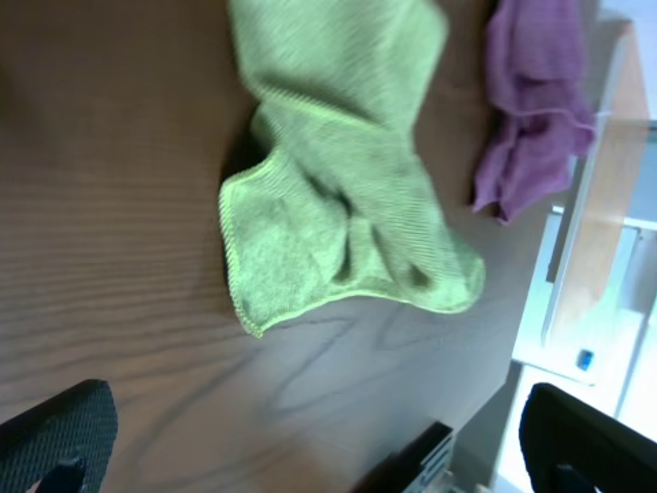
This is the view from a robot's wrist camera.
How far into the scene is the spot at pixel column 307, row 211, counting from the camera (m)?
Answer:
0.249 m
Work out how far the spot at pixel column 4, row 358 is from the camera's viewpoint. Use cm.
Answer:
15.5 cm
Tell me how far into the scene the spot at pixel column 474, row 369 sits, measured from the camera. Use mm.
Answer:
680 mm
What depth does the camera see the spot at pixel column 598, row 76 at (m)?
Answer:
1.032 m
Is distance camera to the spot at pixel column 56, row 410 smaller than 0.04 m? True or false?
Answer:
false
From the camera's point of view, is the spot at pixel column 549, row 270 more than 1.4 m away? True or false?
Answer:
false
